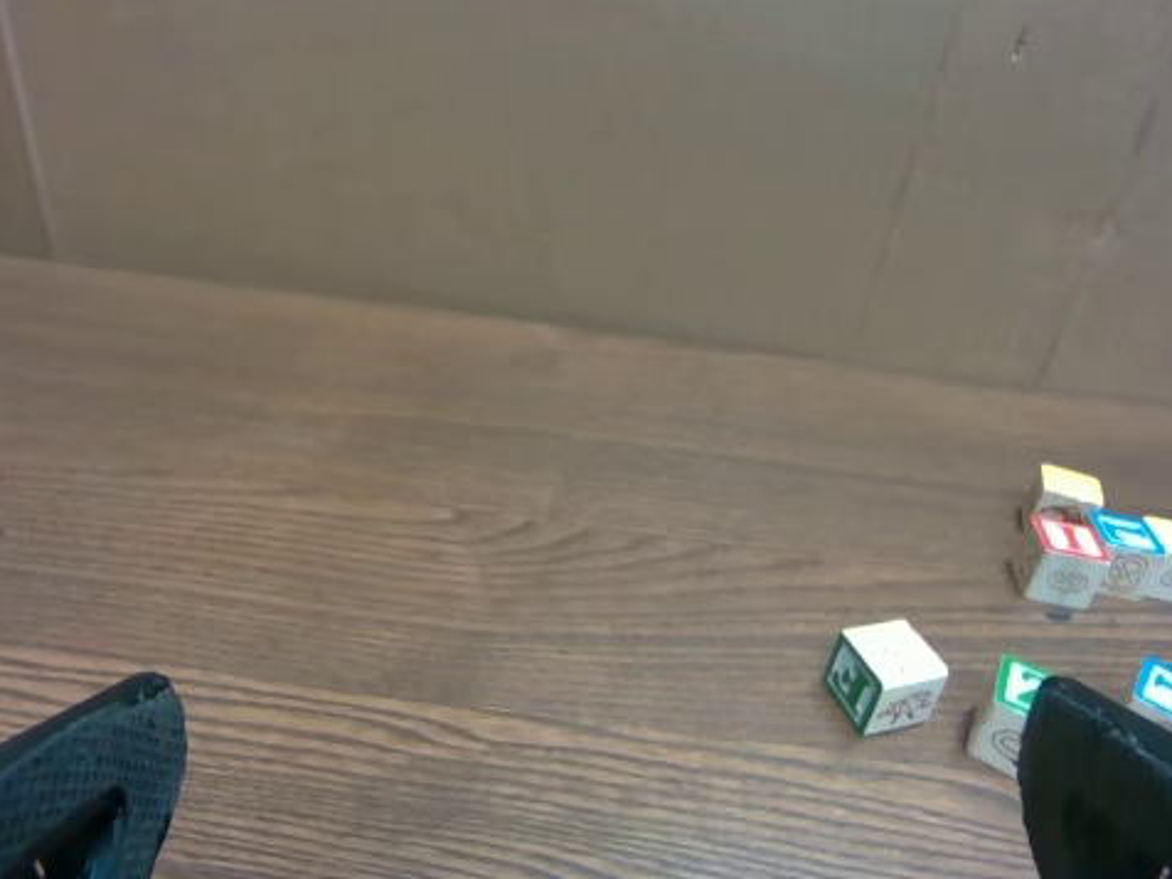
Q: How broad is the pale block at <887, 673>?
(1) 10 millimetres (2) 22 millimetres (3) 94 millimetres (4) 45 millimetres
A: (4) 45 millimetres
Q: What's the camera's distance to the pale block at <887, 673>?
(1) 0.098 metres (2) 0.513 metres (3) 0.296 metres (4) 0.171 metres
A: (3) 0.296 metres
